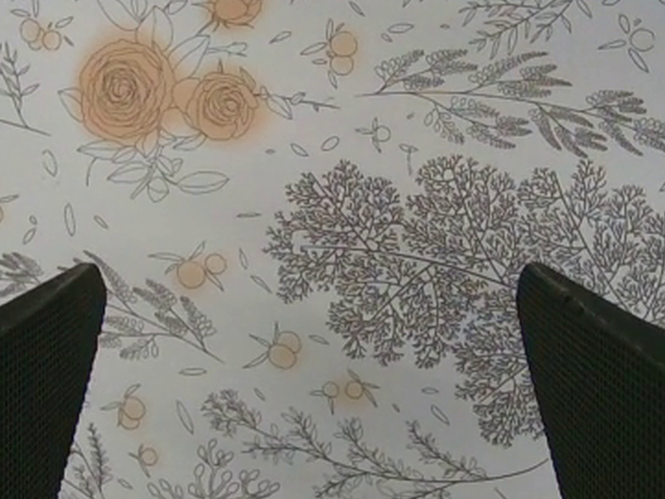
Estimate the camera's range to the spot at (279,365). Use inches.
11.2
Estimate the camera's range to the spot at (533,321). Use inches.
5.6
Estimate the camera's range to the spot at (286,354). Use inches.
11.1
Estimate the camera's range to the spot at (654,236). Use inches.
10.1
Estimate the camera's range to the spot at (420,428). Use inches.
10.9
